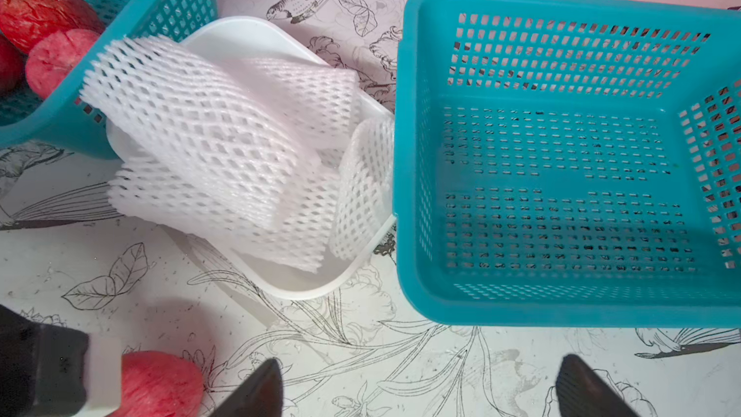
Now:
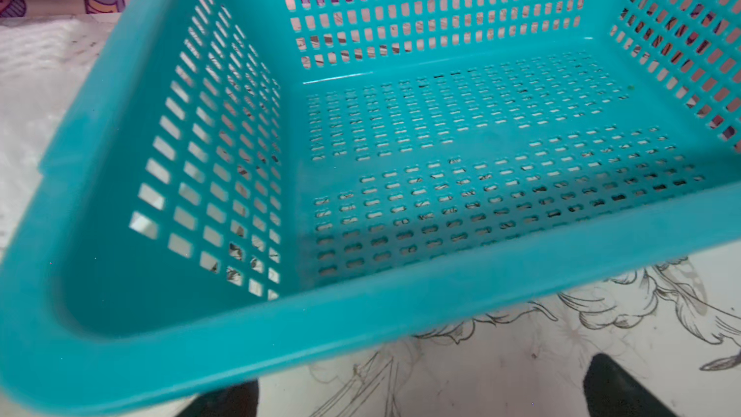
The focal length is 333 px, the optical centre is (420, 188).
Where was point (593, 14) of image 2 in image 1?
[673, 95]
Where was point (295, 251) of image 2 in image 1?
[435, 228]
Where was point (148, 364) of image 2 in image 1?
[460, 313]
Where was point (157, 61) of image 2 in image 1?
[418, 140]
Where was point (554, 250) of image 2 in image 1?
[591, 313]
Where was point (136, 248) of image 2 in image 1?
[421, 250]
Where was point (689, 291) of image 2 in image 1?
hidden
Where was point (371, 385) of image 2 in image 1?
hidden
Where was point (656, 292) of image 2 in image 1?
hidden
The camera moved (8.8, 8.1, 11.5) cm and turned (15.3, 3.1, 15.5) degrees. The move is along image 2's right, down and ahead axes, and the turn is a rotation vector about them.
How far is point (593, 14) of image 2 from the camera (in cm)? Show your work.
In image 1: (673, 95)
Lens distortion: small, but non-square pixels can throw off triangulation
Estimated depth ≈ 29.8 cm
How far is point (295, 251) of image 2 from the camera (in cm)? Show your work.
In image 1: (435, 228)
Lens distortion: small
With the camera's turn undone = (435, 228) rotated by (-15.3, -3.1, -15.5) degrees = (441, 319)
Disparity in x = 441 - 295 = 146 px
Pixels from centre = 441 - 420 = 21 px
Depth = (focal length · move right - pixels from centre · move ahead) / disparity = (333 · 8.8 - 21 · 11.5) / 146 = (2930.4 - 241.5) / 146 = 2688.9 / 146 = 18.4 cm
